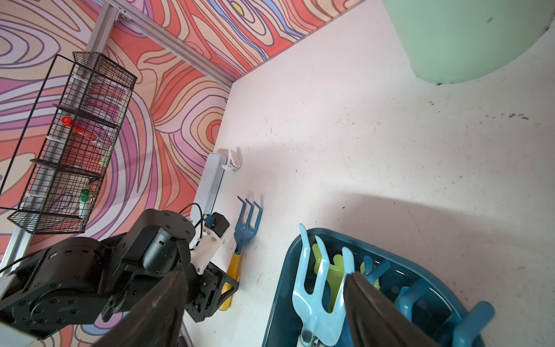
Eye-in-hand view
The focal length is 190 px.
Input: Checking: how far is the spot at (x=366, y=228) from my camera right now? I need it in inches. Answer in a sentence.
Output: The spot at (x=366, y=228) sits 9.4 inches from the camera.
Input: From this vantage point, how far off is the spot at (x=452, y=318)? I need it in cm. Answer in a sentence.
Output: From where the picture was taken, the spot at (x=452, y=318) is about 12.8 centimetres away.
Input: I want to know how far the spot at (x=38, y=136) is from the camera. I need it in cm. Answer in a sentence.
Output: Along the camera's viewing axis, the spot at (x=38, y=136) is 46.4 centimetres out.
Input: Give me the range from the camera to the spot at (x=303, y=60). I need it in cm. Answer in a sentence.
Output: In this image, the depth of the spot at (x=303, y=60) is roughly 43.5 centimetres.
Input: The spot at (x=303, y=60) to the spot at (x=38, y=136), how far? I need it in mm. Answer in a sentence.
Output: Between the spot at (x=303, y=60) and the spot at (x=38, y=136), the distance is 648 millimetres.
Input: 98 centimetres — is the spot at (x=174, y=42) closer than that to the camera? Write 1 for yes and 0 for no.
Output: 1
